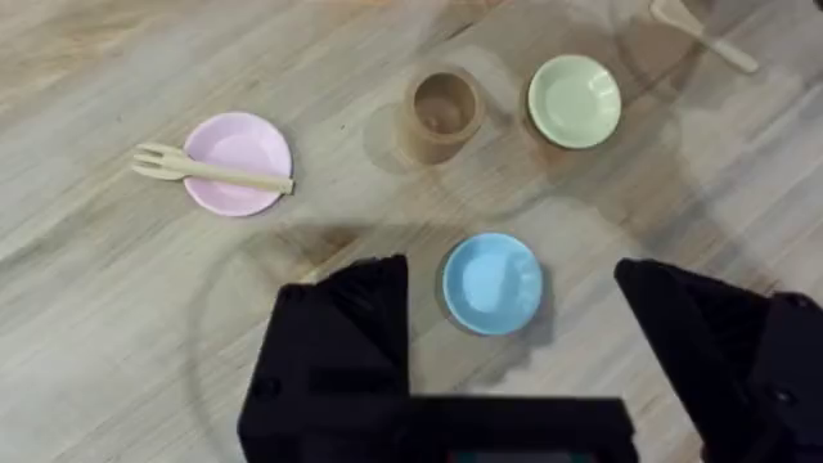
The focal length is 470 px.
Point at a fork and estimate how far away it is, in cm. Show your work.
Position in the image: (207, 169)
Endpoints: (134, 157), (294, 184)
Size in pixels = sqrt((294 - 134)^2 + (184 - 157)^2) = 162 px
Real size: about 11.2 cm
Depth = focal length * real size / size in pixels = 470 * 11.2 / 162 = 32.5 cm
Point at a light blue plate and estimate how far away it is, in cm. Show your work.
Position in the image: (491, 283)
Endpoints: (441, 283), (544, 283)
Size in pixels = 544 - 441 = 103 px
Real size: about 8.2 cm
Depth = focal length * real size / size in pixels = 470 * 8.2 / 103 = 37.4 cm
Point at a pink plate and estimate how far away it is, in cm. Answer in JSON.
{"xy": [238, 160], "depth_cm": 35.5}
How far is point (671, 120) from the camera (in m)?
0.408
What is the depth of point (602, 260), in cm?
38.8
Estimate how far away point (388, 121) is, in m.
0.377
